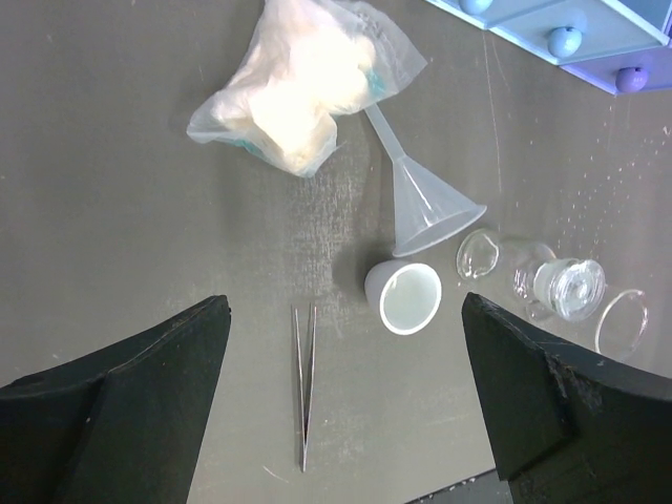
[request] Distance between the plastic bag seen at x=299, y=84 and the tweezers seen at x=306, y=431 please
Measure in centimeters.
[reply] 22.6 centimeters
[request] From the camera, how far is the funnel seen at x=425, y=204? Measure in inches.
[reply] 9.6 inches
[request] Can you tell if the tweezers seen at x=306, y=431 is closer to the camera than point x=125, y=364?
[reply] no
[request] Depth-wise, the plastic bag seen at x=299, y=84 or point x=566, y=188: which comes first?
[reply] the plastic bag seen at x=299, y=84
